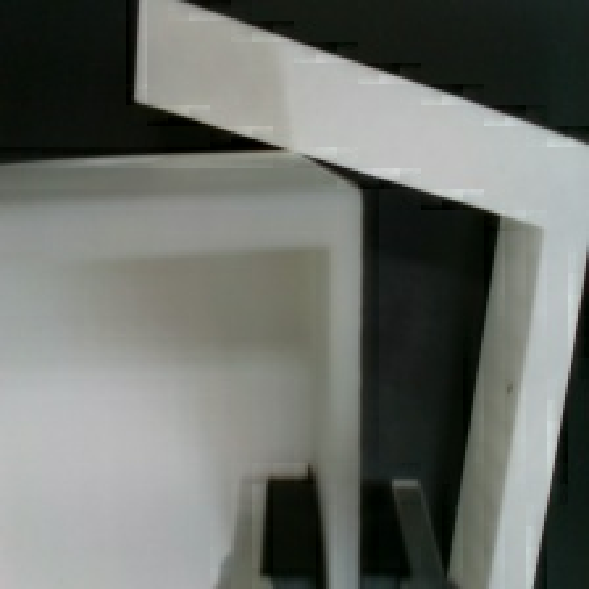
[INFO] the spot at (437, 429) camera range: 19.7 cm
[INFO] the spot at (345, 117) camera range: 14.6 cm
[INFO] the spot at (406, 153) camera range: 15.0 cm
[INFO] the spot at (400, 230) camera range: 18.3 cm
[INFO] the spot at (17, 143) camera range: 16.1 cm
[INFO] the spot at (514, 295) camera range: 17.4 cm
